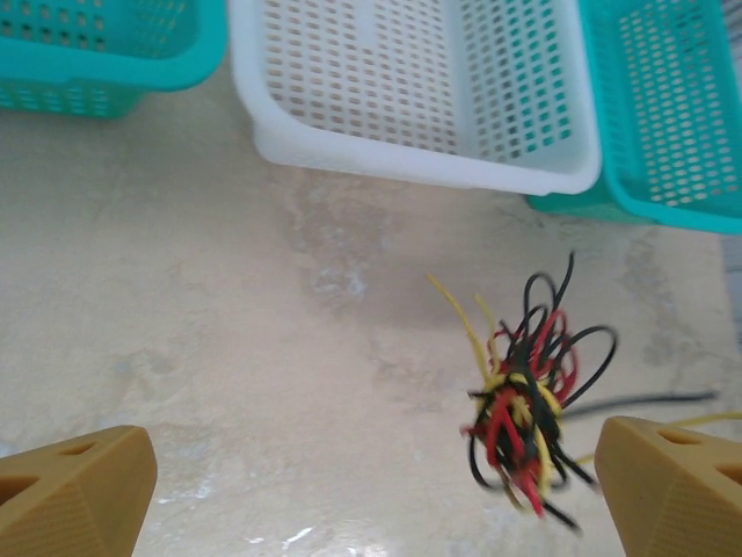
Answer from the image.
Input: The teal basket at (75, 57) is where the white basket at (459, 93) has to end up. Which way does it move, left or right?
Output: left
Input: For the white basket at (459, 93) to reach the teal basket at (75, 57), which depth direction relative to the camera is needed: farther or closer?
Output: closer
